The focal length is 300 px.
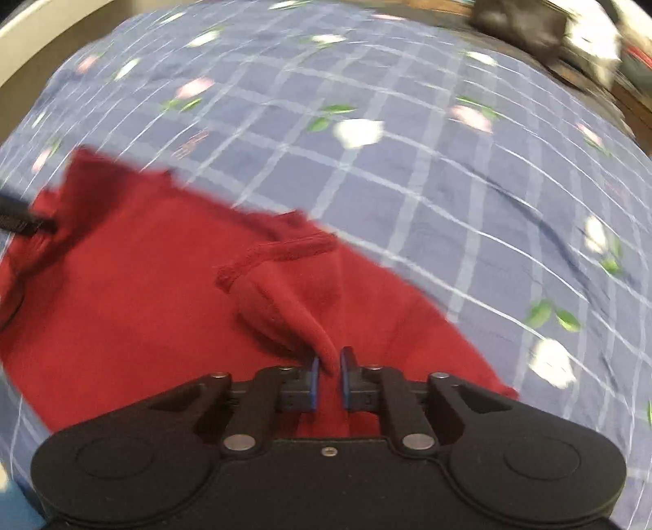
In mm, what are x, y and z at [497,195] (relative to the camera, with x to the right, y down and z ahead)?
(173, -88, 270)

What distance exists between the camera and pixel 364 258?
8.64 inches

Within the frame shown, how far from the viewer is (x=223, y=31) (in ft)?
1.38

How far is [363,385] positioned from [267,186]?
22.3cm

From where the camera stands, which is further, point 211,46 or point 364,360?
point 211,46

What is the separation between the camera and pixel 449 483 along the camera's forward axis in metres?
0.04

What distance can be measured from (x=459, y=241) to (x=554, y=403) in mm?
168

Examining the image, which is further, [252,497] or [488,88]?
[488,88]

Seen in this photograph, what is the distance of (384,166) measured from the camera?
280 mm

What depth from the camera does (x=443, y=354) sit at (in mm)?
191

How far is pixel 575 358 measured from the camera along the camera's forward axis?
202 mm

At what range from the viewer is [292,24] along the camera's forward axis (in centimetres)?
41.6

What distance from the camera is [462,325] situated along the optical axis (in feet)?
0.71

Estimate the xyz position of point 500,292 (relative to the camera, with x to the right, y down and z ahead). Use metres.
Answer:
(0.144, 0.010, 0.227)

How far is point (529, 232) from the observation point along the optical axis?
25.4 cm

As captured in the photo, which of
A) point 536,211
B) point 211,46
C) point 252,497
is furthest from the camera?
point 211,46

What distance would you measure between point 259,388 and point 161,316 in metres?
0.16

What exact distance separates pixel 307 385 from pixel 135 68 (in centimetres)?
65.1

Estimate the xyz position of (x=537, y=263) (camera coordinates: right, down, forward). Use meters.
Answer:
(0.197, -0.017, 0.239)

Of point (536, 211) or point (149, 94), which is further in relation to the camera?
point (149, 94)

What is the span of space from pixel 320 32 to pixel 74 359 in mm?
579

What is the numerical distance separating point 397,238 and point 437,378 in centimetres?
17.8

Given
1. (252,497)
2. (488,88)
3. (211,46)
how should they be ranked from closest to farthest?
(252,497) < (488,88) < (211,46)
